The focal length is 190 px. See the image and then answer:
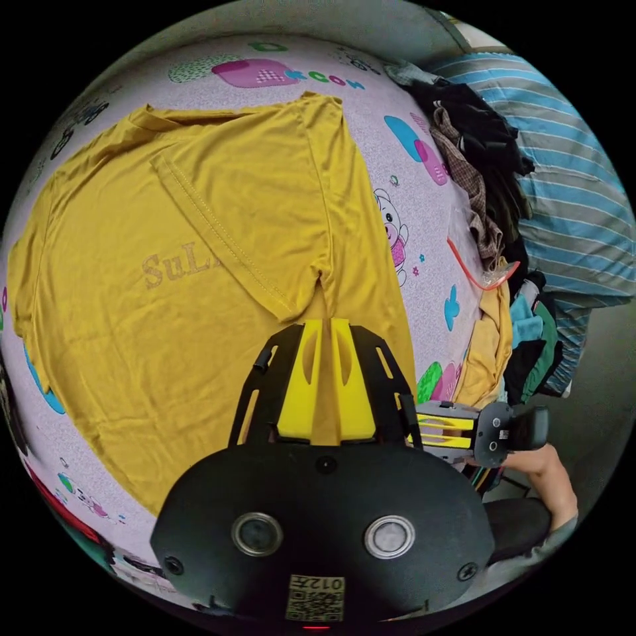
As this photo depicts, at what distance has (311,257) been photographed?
21.8cm

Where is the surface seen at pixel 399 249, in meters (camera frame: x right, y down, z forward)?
(0.139, -0.129, 0.299)

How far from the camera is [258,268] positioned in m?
0.194

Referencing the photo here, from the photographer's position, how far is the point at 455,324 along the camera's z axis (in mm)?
438

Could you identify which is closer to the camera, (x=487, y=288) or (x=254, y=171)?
(x=254, y=171)

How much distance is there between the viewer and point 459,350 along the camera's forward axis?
0.475m

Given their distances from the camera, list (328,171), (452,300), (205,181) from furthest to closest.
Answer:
(452,300) > (328,171) > (205,181)

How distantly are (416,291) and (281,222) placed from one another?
273 mm

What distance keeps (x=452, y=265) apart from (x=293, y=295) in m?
0.439

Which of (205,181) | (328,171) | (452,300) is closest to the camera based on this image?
(205,181)

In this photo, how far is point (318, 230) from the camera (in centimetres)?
21.6

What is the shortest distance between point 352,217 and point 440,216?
0.316 meters

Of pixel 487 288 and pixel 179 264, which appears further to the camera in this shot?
pixel 487 288

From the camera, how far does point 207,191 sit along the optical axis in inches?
6.10

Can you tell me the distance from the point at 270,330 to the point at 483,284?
2.354ft

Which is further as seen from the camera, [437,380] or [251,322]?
[437,380]

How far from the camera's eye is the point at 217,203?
163 mm

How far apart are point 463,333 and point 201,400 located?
654 mm

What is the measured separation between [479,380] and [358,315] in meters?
0.548

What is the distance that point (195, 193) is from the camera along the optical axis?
0.149 metres

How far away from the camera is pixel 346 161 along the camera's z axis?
0.715ft

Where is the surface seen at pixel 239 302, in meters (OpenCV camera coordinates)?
(-0.088, -0.022, 0.190)

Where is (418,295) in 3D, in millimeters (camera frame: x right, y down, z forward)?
(190, -54, 336)
